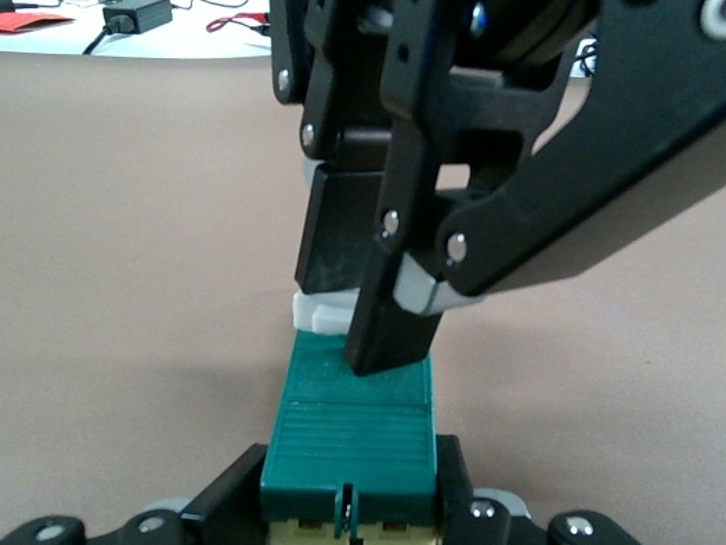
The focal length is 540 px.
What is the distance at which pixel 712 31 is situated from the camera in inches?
2.33

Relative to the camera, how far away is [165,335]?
20.8cm

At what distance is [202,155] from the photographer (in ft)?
1.158

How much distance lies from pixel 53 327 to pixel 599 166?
0.209 meters

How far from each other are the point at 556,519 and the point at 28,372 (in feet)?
0.585

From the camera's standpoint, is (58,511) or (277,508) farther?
(58,511)

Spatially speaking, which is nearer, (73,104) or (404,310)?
(404,310)

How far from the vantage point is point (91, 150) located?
0.356 m

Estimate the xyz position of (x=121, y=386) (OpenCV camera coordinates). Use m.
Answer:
(-0.083, 0.039, 0.187)

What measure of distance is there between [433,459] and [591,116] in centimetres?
8.8

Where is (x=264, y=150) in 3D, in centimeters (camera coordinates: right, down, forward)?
(-6.6, -8.2, 36.1)

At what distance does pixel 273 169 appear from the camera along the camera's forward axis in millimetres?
336

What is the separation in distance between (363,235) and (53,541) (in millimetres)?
101

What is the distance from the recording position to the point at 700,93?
2.41 inches

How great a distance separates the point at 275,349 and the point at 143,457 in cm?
5.8

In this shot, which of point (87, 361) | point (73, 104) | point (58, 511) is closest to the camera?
point (58, 511)

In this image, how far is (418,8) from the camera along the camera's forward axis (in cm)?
9.4

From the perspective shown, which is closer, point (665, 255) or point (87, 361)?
point (87, 361)

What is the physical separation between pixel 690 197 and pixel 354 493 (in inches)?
3.58

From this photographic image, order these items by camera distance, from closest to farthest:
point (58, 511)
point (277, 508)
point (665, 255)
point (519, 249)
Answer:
point (519, 249), point (277, 508), point (58, 511), point (665, 255)

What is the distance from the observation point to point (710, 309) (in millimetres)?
224

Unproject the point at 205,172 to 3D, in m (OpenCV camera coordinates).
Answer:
(-0.096, -0.062, 0.330)

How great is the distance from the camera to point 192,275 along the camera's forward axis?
241 mm
